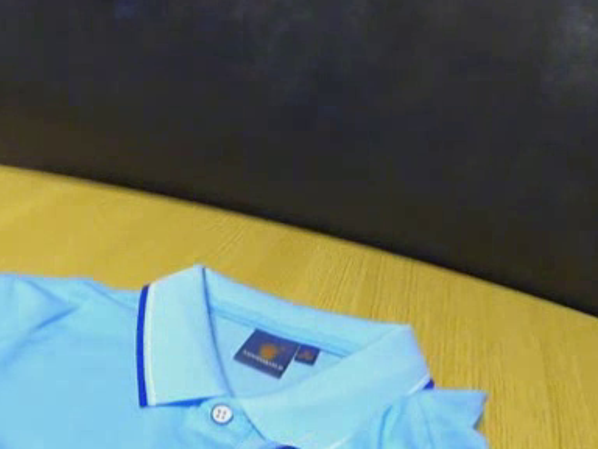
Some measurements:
Which is nearer in depth, the surface at (276, 332) or the surface at (186, 31)? Answer in a sentence.
The surface at (276, 332) sits closer.
Find the depth of the surface at (103, 98). Roughly is fine. Tell me briefly.
Around 403 mm.
Checking: how far is the surface at (584, 273) from my camera right now? Roughly is fine. Answer in a sentence.
The depth is 355 mm.
I'm checking: the surface at (572, 50) further than 430 mm from the camera?
No
The surface at (567, 22) is how far from the camera? Roughly is fine. Tell me briefly.
Depth: 279 mm.
Length of the straight line joining the surface at (276, 332) and the surface at (567, 22)? Roughly is fine. Tell me briefly.
About 309 mm apart.
At what distance from the camera does the surface at (334, 131) appear? Roughly is fine. Tell me briefly.
Depth: 367 mm.
